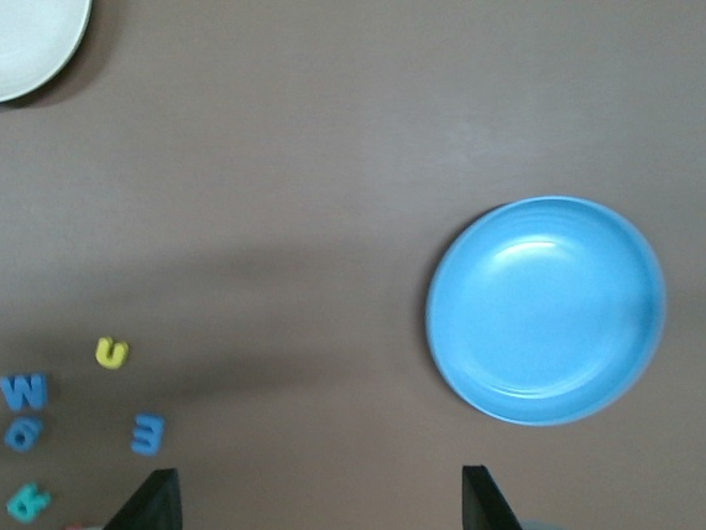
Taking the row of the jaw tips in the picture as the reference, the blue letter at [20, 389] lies above it.
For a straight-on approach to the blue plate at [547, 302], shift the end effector 0.184 metres right and 0.027 metres up.
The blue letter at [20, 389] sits 0.398 metres from the gripper's fingertips.
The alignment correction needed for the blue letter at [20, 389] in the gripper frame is 0.291 metres left and 0.053 metres down.
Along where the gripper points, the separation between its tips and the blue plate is 0.260 metres.
